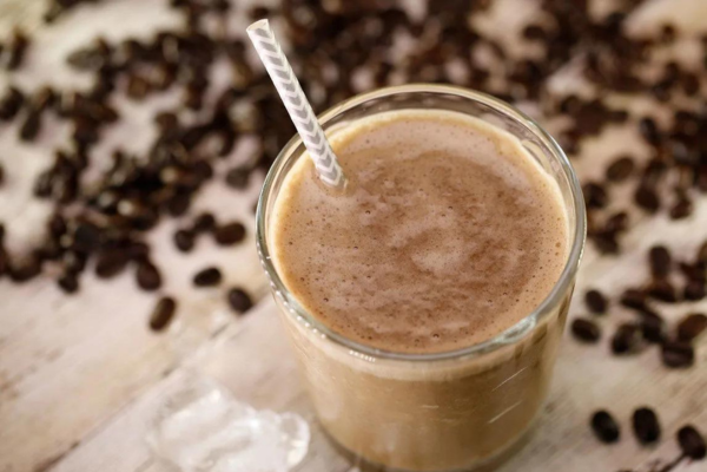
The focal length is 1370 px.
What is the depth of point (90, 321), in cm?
44.4
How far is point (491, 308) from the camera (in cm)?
34.3
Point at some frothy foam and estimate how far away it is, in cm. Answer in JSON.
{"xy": [422, 234], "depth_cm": 35.7}
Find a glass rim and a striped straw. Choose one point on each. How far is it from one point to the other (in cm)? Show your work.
Glass rim: pixel (454, 353), depth ≈ 32.4 cm
Striped straw: pixel (296, 103), depth ≈ 34.2 cm
Offset in the image plane ≈ 7.2 cm
Depth offset = 34.2 - 32.4 = 1.8 cm
Distance = √(offset in the image plane² + depth offset²) = √(7.2² + 1.8²) = 7.4 cm
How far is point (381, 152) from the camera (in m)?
0.38
